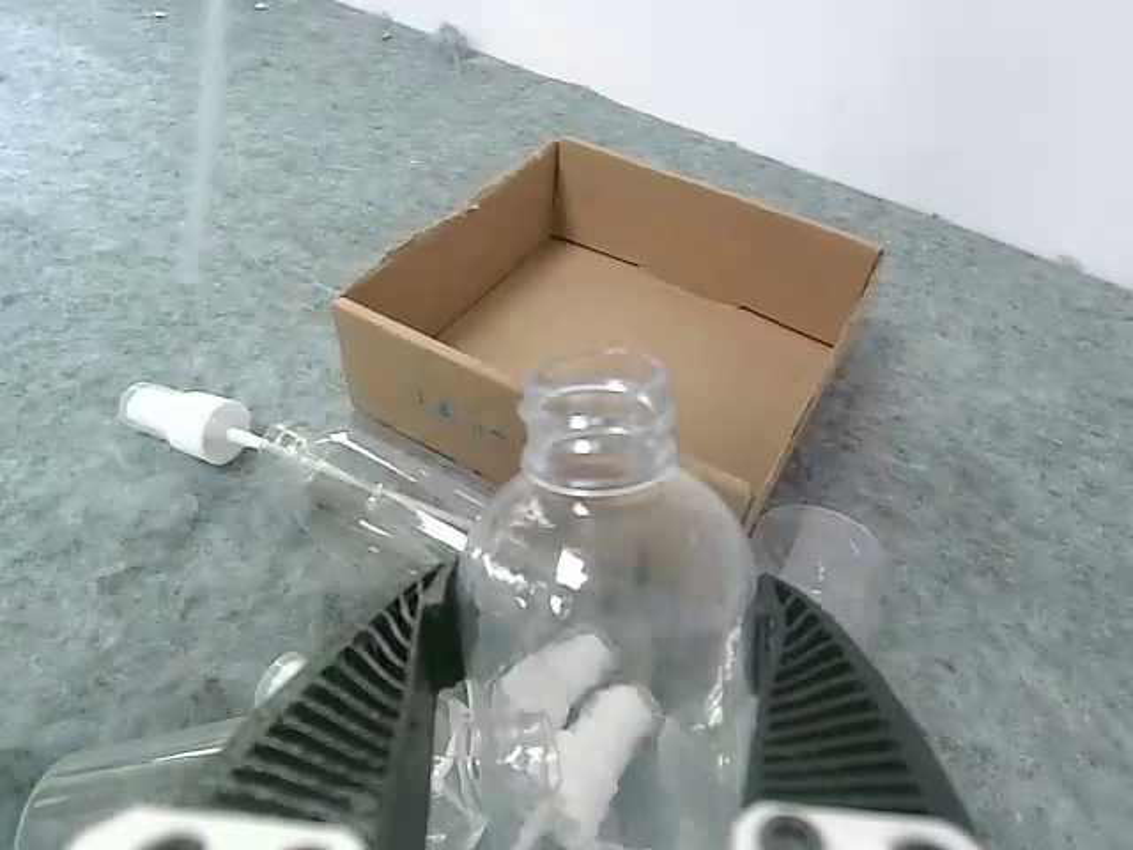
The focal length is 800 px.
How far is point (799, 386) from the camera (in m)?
0.329
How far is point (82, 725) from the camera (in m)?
0.223
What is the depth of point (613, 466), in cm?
11.7
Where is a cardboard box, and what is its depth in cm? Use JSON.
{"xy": [592, 248], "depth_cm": 38.9}
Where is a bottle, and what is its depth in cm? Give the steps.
Position in the image: (604, 540)
Edge pixels: (461, 597), (747, 597)
Size in the image = 747 - 461 = 286 px
True size ≈ 4.3 cm
Distance = focal length * true size / size in the image = 800 * 4.3 / 286 = 12.0 cm
